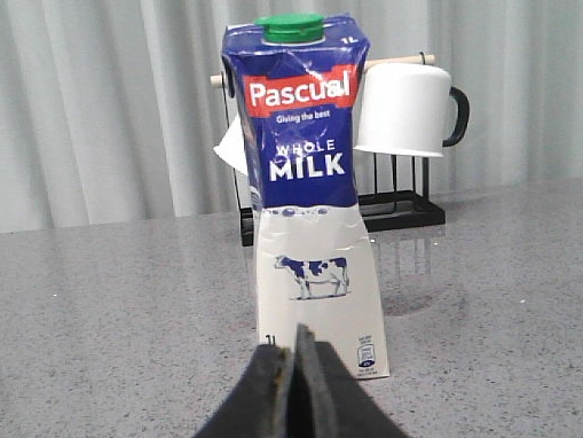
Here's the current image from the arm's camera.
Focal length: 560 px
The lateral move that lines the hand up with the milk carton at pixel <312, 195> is 1.3 cm right.
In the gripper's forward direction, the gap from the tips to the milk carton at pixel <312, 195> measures 17.3 cm.
